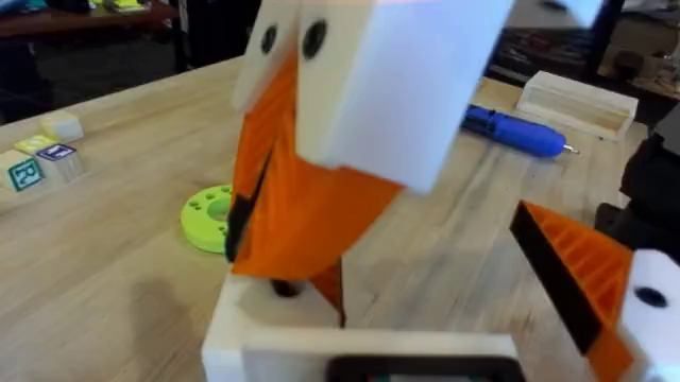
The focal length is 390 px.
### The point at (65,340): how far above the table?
Its height is 0 centimeters.

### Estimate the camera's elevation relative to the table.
The camera is at 28 centimeters.

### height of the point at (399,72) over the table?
It's 26 centimeters up.

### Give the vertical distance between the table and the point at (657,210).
Its height is 10 centimeters.

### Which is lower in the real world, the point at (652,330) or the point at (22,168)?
The point at (22,168) is lower.

